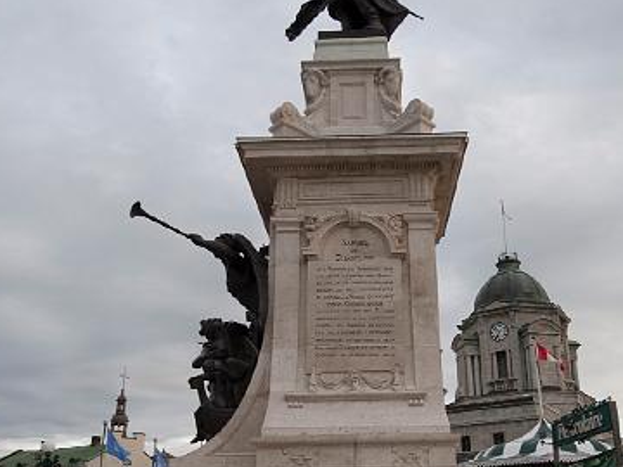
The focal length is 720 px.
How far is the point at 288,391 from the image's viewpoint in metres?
8.62

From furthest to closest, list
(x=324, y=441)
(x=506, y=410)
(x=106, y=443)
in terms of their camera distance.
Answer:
(x=506, y=410), (x=106, y=443), (x=324, y=441)

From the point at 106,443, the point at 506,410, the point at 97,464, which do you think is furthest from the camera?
the point at 97,464

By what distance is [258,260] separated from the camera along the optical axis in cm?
1099

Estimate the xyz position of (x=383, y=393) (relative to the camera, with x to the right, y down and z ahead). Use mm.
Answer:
(868, 1916, 8477)

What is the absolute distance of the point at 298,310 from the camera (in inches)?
357

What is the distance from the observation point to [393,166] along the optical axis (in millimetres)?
9687

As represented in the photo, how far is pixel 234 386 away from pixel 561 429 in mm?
17219

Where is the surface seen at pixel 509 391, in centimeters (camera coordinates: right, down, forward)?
(1743, 1387, 6171)

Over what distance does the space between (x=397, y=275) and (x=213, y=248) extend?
3.22 meters

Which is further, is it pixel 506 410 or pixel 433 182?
pixel 506 410

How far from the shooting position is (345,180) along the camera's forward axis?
32.1ft

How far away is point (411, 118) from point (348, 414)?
4.06 m

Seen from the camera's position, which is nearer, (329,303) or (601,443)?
(329,303)

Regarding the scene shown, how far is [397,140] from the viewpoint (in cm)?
952

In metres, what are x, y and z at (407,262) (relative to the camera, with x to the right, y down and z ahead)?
(1.24, 0.37, 9.22)

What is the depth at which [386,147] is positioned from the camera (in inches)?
377

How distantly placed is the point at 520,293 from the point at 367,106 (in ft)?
192

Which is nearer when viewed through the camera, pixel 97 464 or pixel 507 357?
pixel 507 357

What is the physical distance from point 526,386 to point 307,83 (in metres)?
55.4

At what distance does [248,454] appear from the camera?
8866 millimetres

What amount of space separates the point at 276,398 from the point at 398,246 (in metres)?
2.48

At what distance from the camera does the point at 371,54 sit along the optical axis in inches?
440
